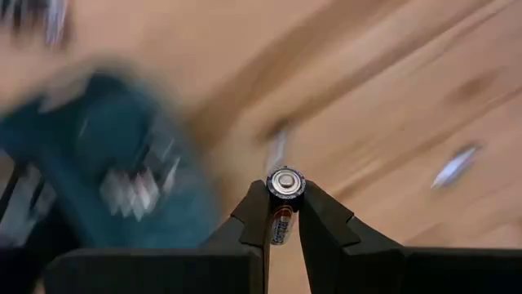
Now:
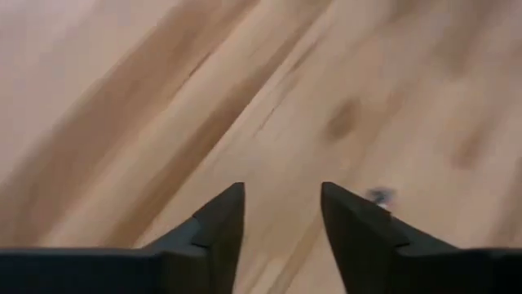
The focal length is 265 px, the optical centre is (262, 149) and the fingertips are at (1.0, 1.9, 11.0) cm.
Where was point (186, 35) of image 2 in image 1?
out of view
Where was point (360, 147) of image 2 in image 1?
[473, 113]
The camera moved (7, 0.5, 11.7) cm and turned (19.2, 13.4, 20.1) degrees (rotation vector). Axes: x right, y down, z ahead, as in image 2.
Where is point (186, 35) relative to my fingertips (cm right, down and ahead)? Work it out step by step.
In image 1: out of view, so can't triangulate
Depth by eye ≈ 19.6 cm
Right of the camera = (x - centre x) × depth / focal length = (186 - 262) × 19.6 / 265 = -5.6 cm
Down from the camera = (y - centre y) × depth / focal length = (35 - 149) × 19.6 / 265 = -8.4 cm
Offset = (right, down, depth) - fingertips = (-5.6, -8.4, 19.6) - (1.0, 1.9, 11.0) = (-6.6, -10.3, 8.6) cm
If I closed now, would that point be between the fingertips? no
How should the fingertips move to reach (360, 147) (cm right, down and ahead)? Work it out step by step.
In image 1: (473, 113)
Lens distortion: small, but there's too little parallax to triangulate reliably
Depth by eye ≈ 20.7 cm
Right of the camera = (x - centre x) × depth / focal length = (360 - 262) × 20.7 / 265 = 7.7 cm
Down from the camera = (y - centre y) × depth / focal length = (147 - 149) × 20.7 / 265 = -0.2 cm
Offset = (right, down, depth) - fingertips = (7.7, -0.2, 20.7) - (1.0, 1.9, 11.0) = (6.7, -2.1, 9.7) cm
If I closed now, would that point be between the fingertips? no
